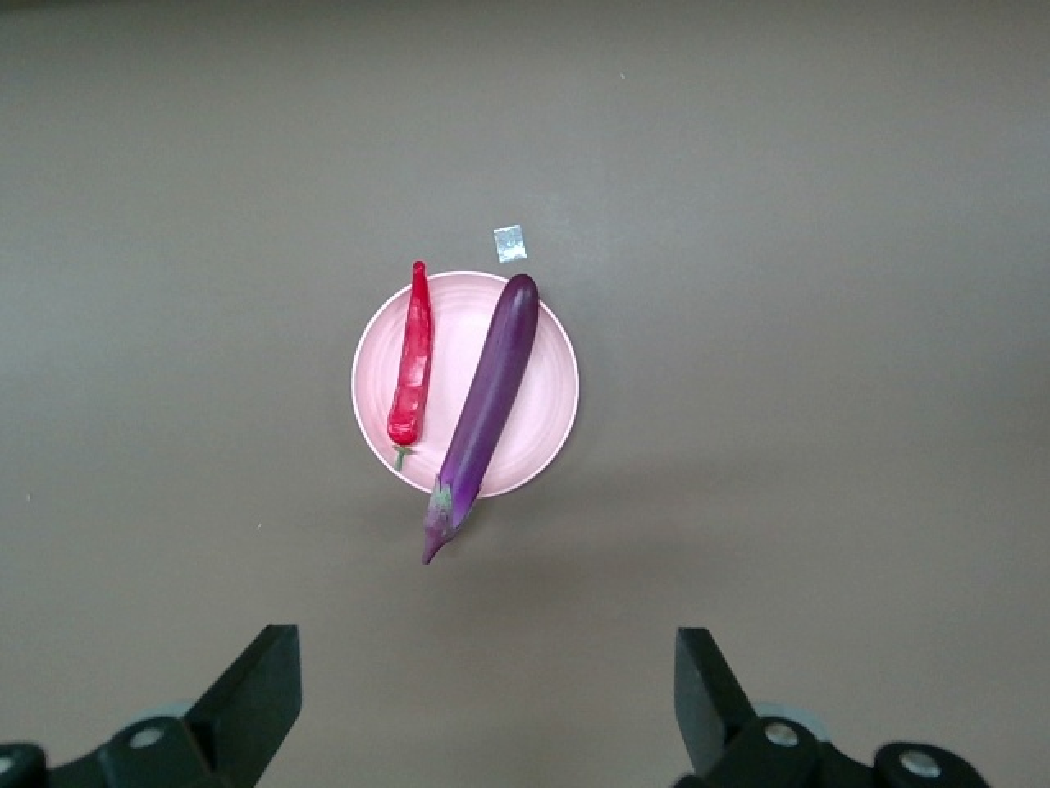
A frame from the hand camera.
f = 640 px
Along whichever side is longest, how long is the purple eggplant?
9.7 in
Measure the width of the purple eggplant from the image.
1.5 in
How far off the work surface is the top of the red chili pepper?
1.4 in
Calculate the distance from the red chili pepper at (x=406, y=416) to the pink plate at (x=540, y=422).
4.6 in
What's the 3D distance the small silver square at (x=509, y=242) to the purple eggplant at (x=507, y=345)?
4.0 in
